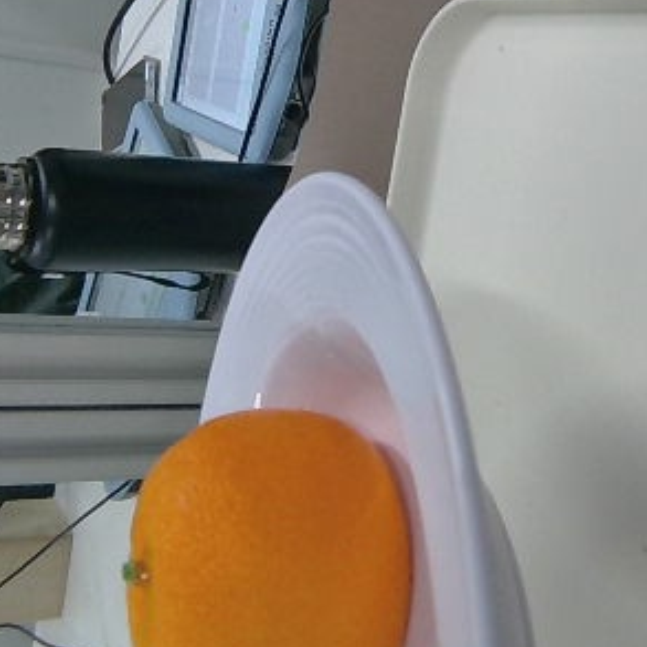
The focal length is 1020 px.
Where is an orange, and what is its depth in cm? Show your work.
Location: (268, 573)
Opposite edges: (131, 559), (409, 559)
Apparent size = 409 - 131 = 278 px
True size ≈ 4.8 cm
Distance = focal length * true size / apparent size = 1020 * 4.8 / 278 = 17.6 cm
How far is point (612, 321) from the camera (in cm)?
29.2
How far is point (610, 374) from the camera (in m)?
0.291
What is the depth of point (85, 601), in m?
1.014
